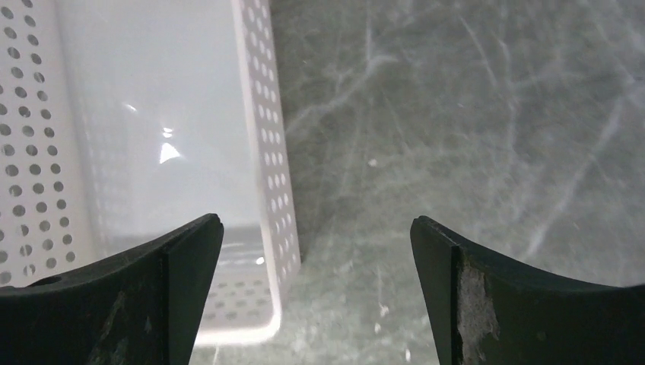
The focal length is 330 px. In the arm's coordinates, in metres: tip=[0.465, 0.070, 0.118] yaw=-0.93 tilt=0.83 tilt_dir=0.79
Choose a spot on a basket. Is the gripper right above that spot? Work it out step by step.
Basket: pixel (141, 132)
Spot straight below the gripper: (345, 198)
Gap right in the picture ≈ -0.174 m
Gap up in the picture ≈ 0.053 m
Picture right, in the arm's axes = (cos(yaw), sin(yaw)) = (cos(-0.93), sin(-0.93)) = (0.598, -0.802)
Picture up, in the arm's axes = (-sin(yaw), cos(yaw)) = (0.802, 0.598)
Move = gap right × picture right + gap up × picture up = -0.174 × (0.598, -0.802) + 0.053 × (0.802, 0.598) = (-0.062, 0.171) m
Target = tip + move = (0.465, 0.070) + (-0.062, 0.171) = (0.403, 0.241) m
Distance to move = √((-0.062)² + 0.171²) = 0.182 m
Lined up (within 0.02 m)? 0.182 ≥ 0.02, so no
